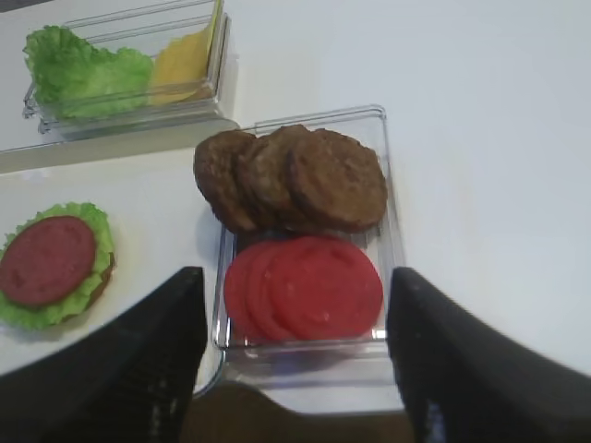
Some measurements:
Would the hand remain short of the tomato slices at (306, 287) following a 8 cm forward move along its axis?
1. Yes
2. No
1
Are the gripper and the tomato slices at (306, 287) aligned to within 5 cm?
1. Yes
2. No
2
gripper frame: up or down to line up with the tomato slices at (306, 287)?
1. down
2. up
1
